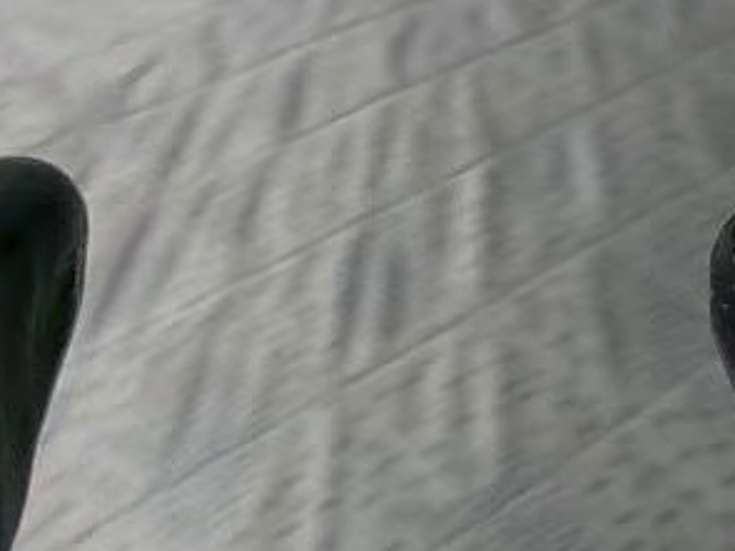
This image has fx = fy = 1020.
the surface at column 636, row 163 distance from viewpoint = 0.67 m.
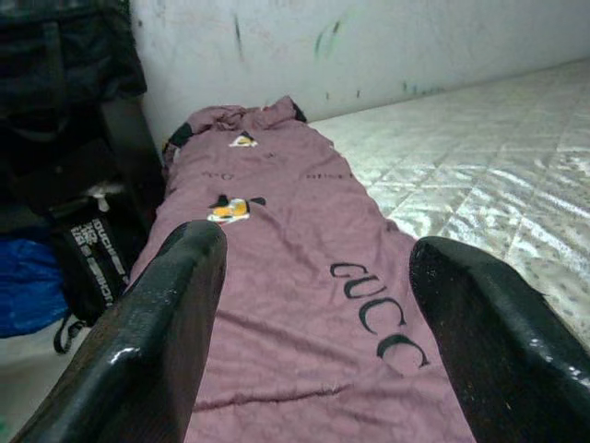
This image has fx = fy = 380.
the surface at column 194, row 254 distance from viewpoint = 0.08 m.
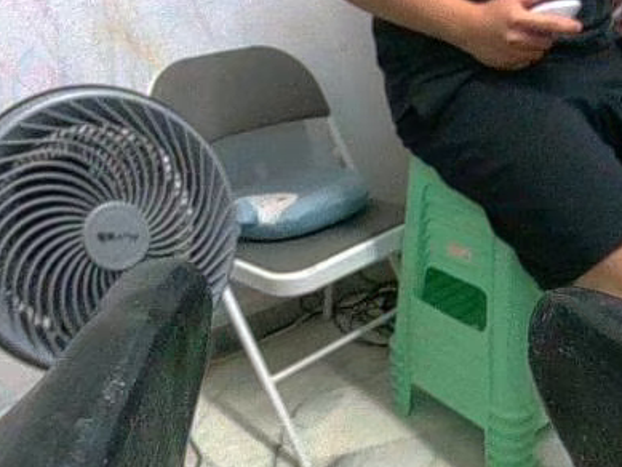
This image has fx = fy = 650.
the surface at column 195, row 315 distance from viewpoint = 0.09 m.
